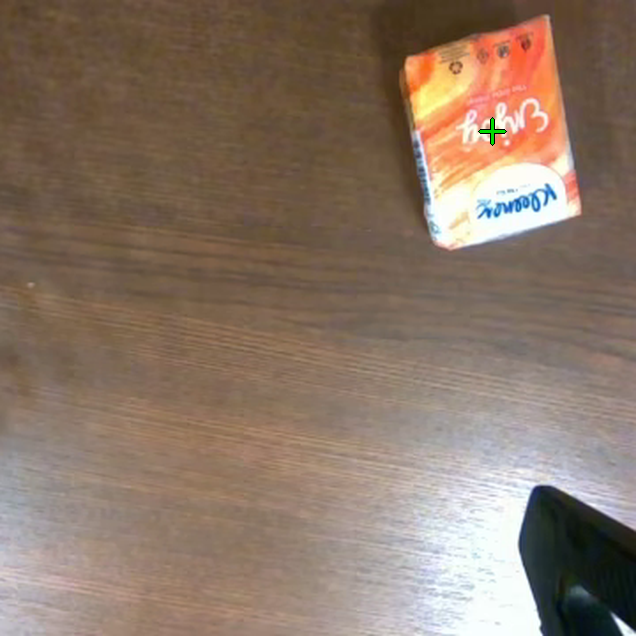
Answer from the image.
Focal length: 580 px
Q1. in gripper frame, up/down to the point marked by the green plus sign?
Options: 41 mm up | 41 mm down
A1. 41 mm up

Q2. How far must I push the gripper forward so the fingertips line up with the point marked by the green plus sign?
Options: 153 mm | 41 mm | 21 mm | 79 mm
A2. 153 mm

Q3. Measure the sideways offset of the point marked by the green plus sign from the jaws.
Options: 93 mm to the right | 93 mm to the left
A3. 93 mm to the right

